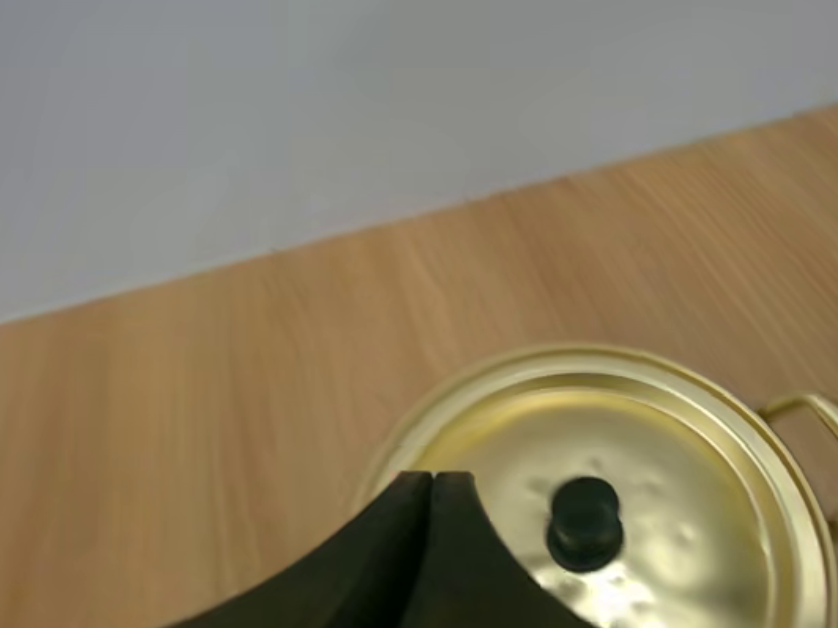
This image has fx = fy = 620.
### Find the true width of the knob. In mm, please.
26

